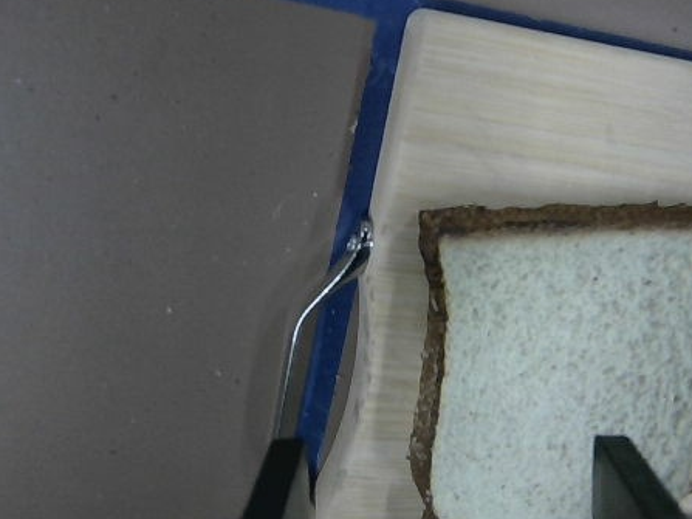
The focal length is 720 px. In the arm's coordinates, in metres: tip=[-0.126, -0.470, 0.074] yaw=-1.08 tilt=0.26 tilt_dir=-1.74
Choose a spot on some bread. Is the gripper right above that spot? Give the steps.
Bread: pixel (582, 321)
Spot straight below the gripper: (389, 345)
Offset right in the image ~ 0.057 m
Offset up in the image ~ 0.008 m
Image right, in the arm's axes = (cos(yaw), sin(yaw)) = (cos(-1.08), sin(-1.08)) = (0.471, -0.882)
Image up, in the arm's axes = (-sin(yaw), cos(yaw)) = (0.882, 0.471)
Move = offset right * image right + offset up * image up = 0.057 * (0.471, -0.882) + 0.008 * (0.882, 0.471) = (0.034, -0.047) m
Target = tip + move = (-0.126, -0.470) + (0.034, -0.047) = (-0.092, -0.517) m
Length of the move = sqrt(0.034**2 + (-0.047)**2) = 0.058 m
Lined up (within 0.02 m)? 0.058 >= 0.02, so no
